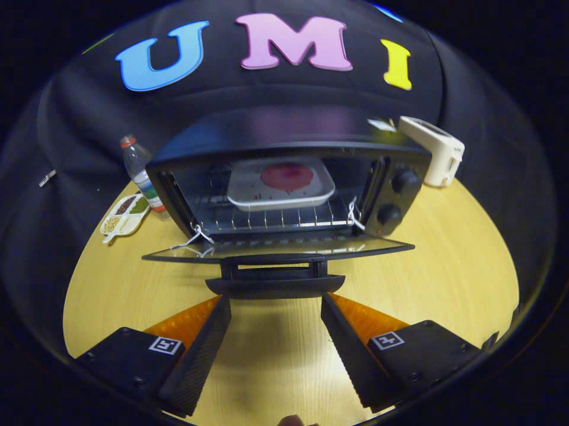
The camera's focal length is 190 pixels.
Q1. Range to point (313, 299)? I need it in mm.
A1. It's about 237 millimeters away.

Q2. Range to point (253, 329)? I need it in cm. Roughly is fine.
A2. The camera is 21 centimeters from point (253, 329).

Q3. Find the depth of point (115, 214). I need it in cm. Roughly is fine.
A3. About 40 centimeters.

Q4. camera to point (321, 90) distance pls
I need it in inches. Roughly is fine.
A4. About 21 inches.

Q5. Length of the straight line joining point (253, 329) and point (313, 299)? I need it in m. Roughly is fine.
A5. Somewhere around 0.10 meters.

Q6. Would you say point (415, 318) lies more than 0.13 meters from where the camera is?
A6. Yes.

